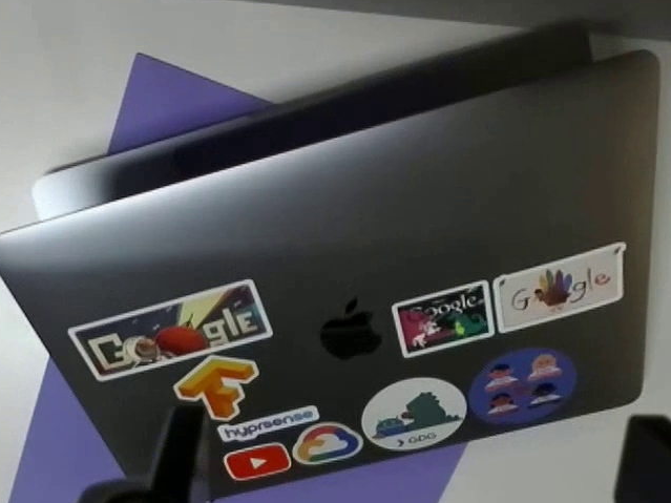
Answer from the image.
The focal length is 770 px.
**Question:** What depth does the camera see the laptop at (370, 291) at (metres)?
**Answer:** 0.382 m

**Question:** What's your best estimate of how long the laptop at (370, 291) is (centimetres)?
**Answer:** 30.0 cm

